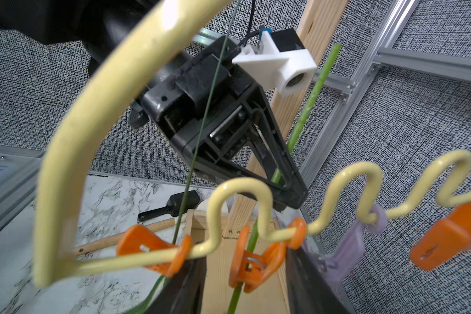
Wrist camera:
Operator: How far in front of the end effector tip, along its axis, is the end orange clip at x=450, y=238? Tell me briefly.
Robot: 0.010 metres from the fingertips.
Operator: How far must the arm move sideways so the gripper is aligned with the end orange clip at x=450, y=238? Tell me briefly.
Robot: Should be 0.121 metres to the right.
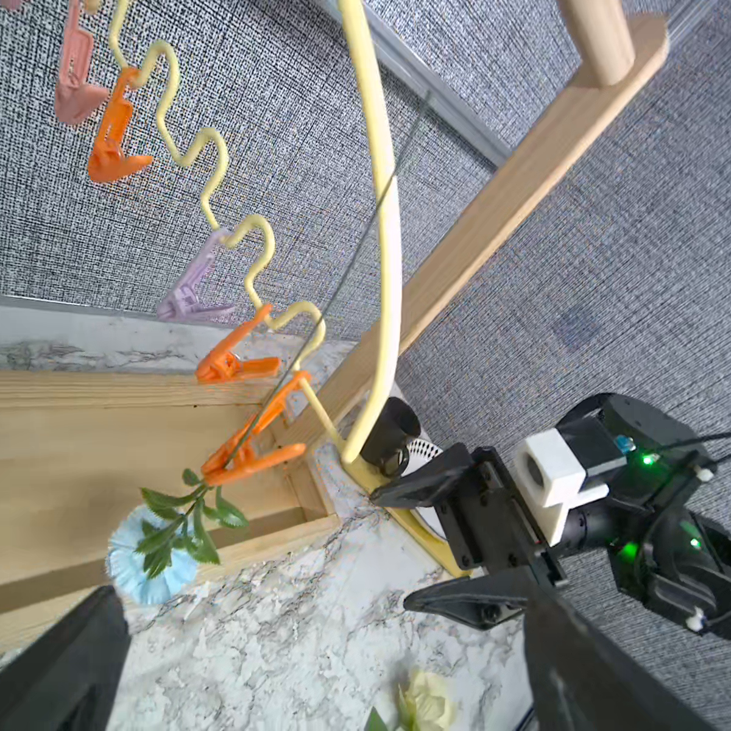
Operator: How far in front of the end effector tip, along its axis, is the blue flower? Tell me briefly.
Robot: 0.146 metres from the fingertips.
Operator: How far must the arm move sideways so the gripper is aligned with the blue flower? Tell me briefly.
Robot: Should be 0.139 metres to the left.
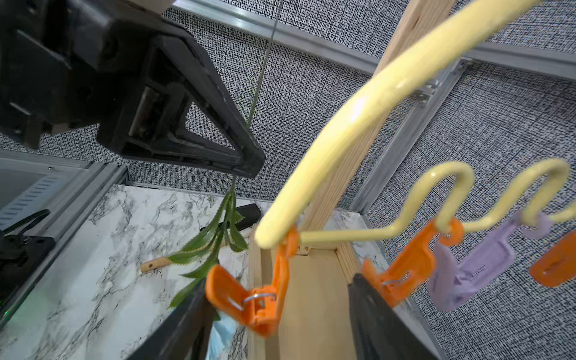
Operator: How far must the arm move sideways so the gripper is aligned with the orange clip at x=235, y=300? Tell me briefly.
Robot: Should be 0.022 metres to the left.
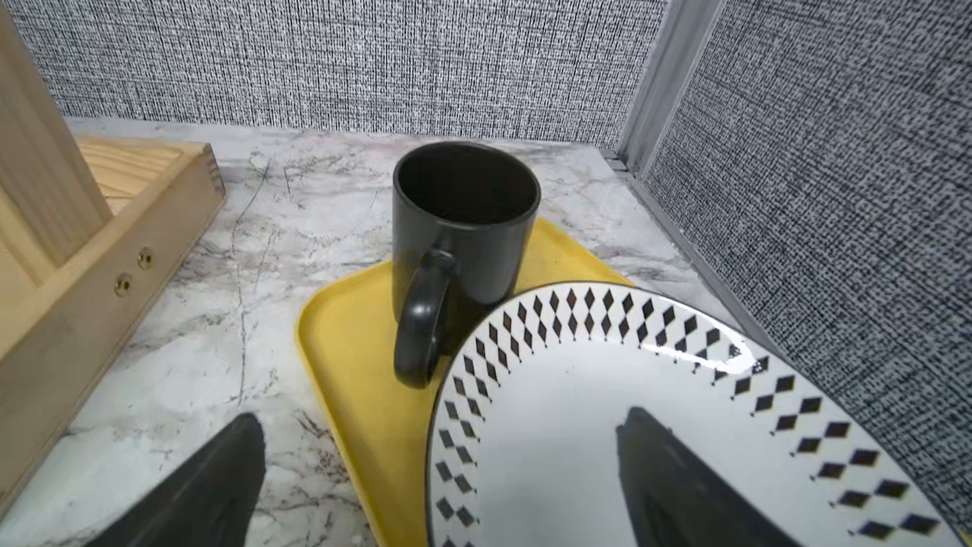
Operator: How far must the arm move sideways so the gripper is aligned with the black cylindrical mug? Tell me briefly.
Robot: Should be 0.014 metres to the right.
